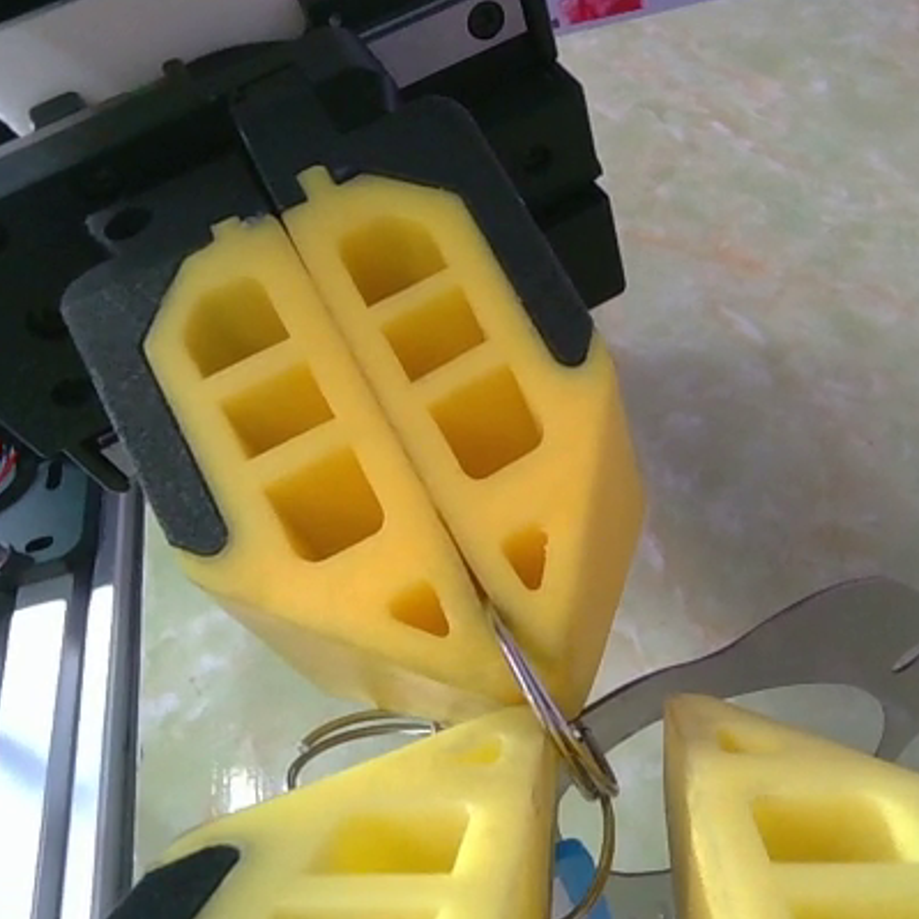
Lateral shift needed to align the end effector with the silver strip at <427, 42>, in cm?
From here, 2.7 cm to the left.
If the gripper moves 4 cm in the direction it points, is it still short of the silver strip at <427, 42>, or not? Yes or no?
yes
